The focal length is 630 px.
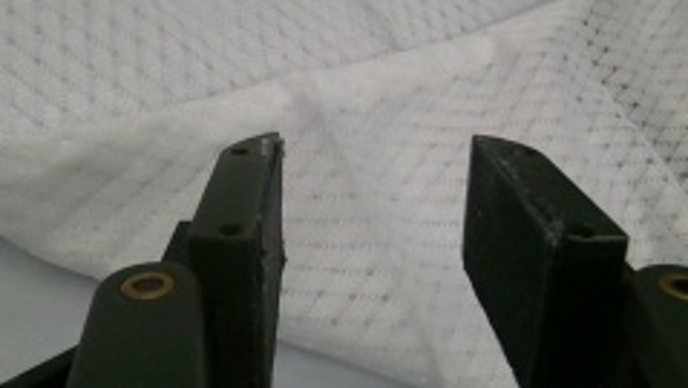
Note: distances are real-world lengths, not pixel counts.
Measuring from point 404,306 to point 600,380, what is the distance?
0.076 m

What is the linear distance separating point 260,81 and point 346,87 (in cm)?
2.5

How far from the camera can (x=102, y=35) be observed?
0.489 ft

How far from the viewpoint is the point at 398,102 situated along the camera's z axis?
179 mm

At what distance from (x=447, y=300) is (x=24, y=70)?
4.57 inches

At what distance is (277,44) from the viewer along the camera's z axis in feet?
0.555

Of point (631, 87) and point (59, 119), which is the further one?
point (631, 87)

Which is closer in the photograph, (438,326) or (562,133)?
(438,326)

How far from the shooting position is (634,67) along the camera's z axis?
0.227 metres

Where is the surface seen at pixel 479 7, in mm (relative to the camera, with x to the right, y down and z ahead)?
(44, -61, 206)

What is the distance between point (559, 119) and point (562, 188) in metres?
0.122

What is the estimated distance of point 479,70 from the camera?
7.70 inches

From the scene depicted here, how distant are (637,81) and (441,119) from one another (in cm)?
8.8

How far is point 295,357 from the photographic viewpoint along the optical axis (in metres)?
0.141

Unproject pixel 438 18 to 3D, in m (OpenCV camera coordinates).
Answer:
(0.030, -0.055, 0.197)

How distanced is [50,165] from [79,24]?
0.124ft

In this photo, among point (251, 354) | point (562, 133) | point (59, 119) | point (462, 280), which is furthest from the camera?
point (562, 133)

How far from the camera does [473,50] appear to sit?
0.647 ft

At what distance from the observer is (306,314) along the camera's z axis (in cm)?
14.5

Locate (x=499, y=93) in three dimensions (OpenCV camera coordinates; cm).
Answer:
(4.8, -3.1, 19.6)

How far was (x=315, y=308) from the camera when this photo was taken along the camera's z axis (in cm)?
14.6

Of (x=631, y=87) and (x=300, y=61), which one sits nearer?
(x=300, y=61)

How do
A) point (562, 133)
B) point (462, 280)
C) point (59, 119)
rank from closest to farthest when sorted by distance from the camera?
point (59, 119) → point (462, 280) → point (562, 133)
